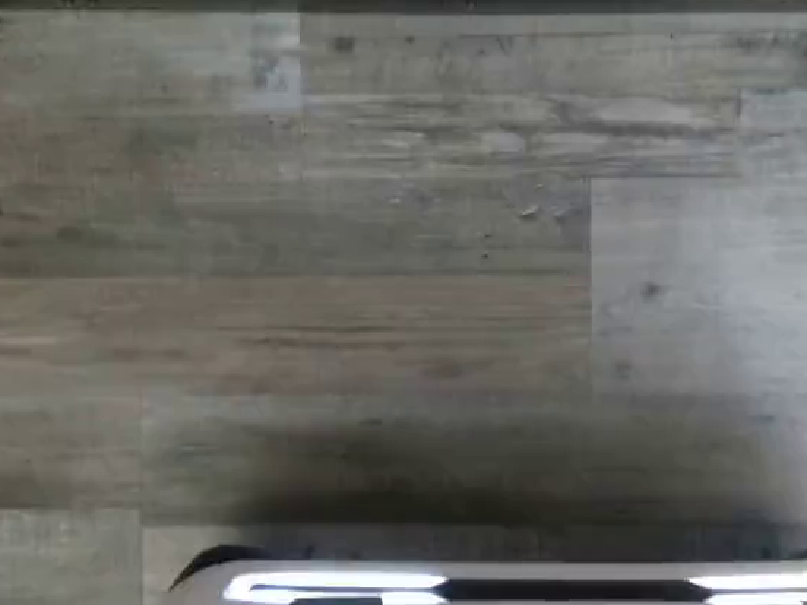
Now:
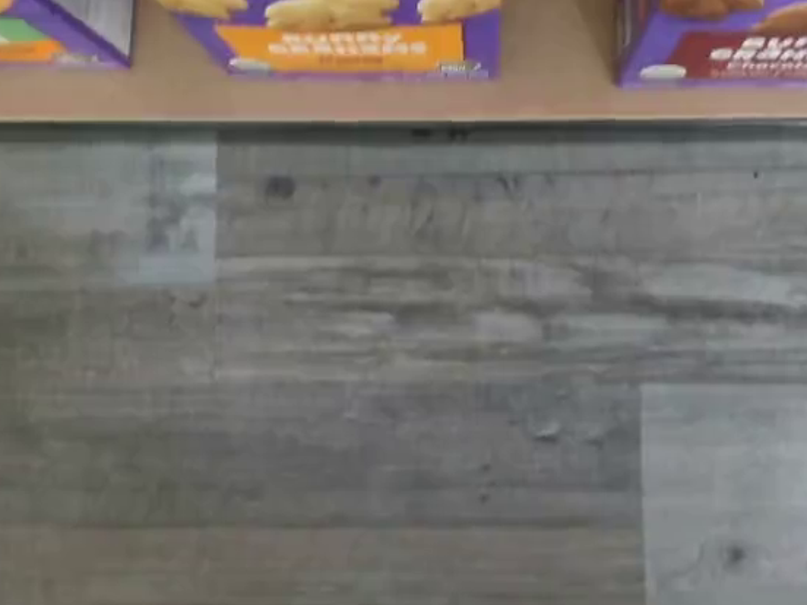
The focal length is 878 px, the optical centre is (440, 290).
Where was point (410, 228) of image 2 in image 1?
[435, 73]
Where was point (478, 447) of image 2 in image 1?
[482, 223]
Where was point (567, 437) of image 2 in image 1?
[542, 215]
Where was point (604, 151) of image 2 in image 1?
[569, 19]
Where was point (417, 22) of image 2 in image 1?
out of view
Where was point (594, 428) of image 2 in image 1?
[559, 209]
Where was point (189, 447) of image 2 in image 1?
[286, 224]
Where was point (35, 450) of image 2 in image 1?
[180, 226]
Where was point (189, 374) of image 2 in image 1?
[284, 174]
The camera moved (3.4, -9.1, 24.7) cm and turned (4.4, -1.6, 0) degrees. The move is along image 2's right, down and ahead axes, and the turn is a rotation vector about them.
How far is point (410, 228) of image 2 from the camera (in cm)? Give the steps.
Match in image 1: (435, 73)
Lens distortion: small
Without the rotation = (435, 73) rotated by (-4.4, 1.6, 0) degrees = (459, 143)
Disparity in y = 143 − 228 = -85 px
Pixels from centre = 143 − 290 = -147 px
Depth = (focal length × move down − pixels from centre × move ahead) ÷ disparity = (878 × (-9.1) − (-147) × 24.7) ÷ (-85) = (-7989.8 − (-3630.9)) ÷ (-85) = -4358.9 ÷ (-85) = 51.3 cm
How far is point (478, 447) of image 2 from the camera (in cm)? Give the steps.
Match in image 1: (482, 223)
Lens distortion: small
Without the rotation = (482, 223) rotated by (-4.4, 1.6, 0) degrees = (506, 291)
Disparity in y = 291 − 447 = -156 px
Pixels from centre = 291 − 290 = 1 px
Depth = (focal length × move down − pixels from centre × move ahead) ÷ disparity = (878 × (-9.1) − 1 × 24.7) ÷ (-156) = (-7989.8 − 24.7) ÷ (-156) = -8014.5 ÷ (-156) = 51.4 cm
